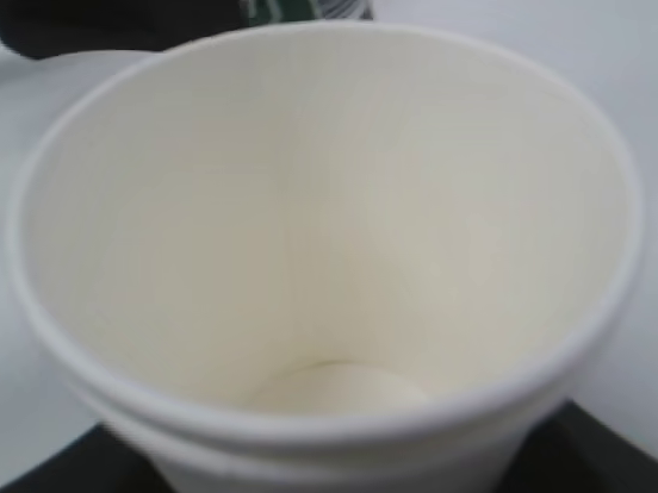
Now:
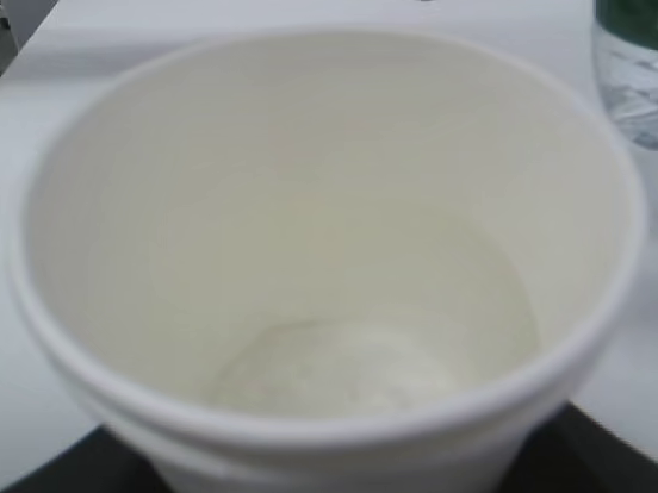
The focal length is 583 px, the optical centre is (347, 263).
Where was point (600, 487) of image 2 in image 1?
on the gripper
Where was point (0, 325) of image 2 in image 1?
out of view
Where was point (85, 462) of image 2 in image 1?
on the gripper
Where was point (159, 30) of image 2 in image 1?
out of view
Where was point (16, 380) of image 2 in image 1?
out of view
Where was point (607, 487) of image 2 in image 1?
on the gripper
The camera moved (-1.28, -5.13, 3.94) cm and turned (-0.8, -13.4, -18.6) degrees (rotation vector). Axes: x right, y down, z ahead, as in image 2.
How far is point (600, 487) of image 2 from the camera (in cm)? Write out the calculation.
In image 1: it moves with the camera, so can't triangulate
Depth ≈ 7.2 cm
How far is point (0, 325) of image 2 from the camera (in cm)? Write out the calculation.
In image 1: out of view, so can't triangulate
Depth ≈ 22.5 cm
